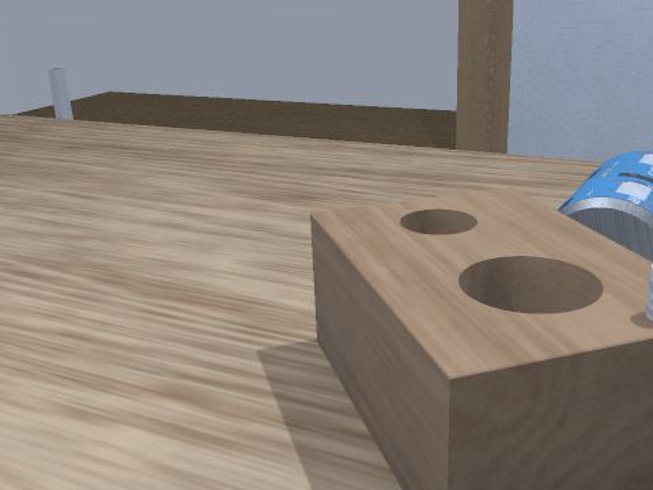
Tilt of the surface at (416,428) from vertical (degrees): 0°
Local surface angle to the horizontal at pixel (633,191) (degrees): 11°
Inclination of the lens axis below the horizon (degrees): 21°
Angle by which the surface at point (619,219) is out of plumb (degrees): 0°
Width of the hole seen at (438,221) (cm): 3.6 cm
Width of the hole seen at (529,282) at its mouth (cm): 5.3 cm
